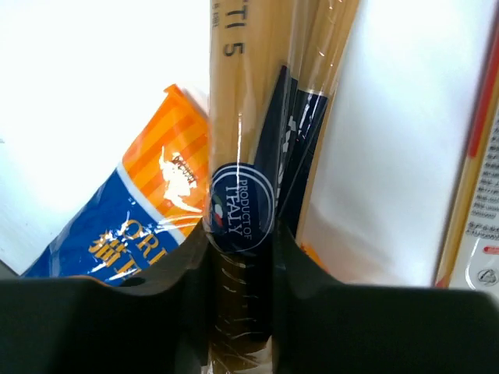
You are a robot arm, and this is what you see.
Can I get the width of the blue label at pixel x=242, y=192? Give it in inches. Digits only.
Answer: 0.9
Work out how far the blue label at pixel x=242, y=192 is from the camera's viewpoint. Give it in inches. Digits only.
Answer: 4.0
